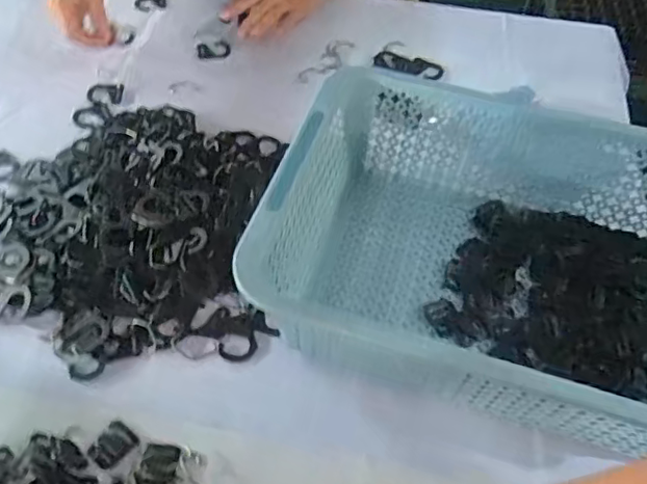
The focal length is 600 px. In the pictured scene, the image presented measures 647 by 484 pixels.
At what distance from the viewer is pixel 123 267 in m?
0.558

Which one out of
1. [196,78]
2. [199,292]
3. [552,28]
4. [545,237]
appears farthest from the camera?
[552,28]

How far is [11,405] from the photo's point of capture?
1.607 ft

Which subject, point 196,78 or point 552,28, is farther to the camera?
point 552,28

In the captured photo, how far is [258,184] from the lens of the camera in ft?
2.094

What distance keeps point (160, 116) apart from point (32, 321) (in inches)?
10.69

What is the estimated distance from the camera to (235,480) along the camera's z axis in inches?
18.10

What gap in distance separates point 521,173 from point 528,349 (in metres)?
0.182

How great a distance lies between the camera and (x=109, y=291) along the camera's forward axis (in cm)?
54.8

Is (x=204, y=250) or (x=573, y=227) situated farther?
(x=573, y=227)

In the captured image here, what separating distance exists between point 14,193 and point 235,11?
0.372m

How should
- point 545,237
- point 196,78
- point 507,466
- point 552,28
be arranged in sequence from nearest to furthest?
point 507,466 → point 545,237 → point 196,78 → point 552,28

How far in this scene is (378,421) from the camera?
0.498 meters

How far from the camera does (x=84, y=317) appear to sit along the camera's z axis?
53.7cm

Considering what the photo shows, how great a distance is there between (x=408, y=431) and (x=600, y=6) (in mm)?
1454

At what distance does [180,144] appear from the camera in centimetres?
66.4

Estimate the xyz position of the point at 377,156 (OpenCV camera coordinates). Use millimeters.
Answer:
(57, -92, 649)

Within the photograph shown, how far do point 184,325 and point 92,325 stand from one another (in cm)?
8.3

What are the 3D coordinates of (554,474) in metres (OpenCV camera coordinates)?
(0.183, 0.185, 0.486)

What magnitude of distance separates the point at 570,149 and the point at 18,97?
630 mm

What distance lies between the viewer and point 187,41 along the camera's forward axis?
0.801 m

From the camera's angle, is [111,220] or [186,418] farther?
[111,220]

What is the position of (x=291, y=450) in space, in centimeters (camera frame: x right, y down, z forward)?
(-2.6, 16.6, 47.8)
